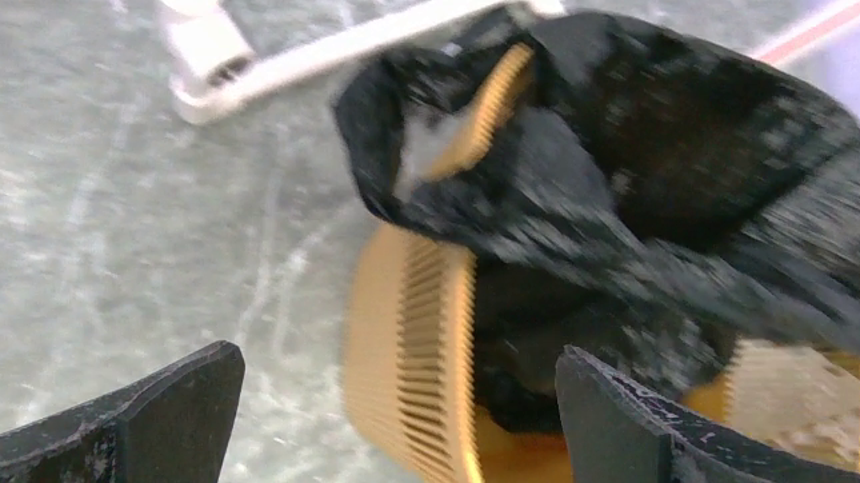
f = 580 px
The side-to-side move that centers the gripper on the bag near (674,208) is 154 mm to the right.
Depth-wise, along the approach, the white pipe near (792,43) lies in front of the fingers by 315 mm.
Relative to the gripper, the white pipe near (792,43) is on the right.
Projected onto the approach axis, the distance from the fingertips to the bag near (674,208) comes to 170 mm.
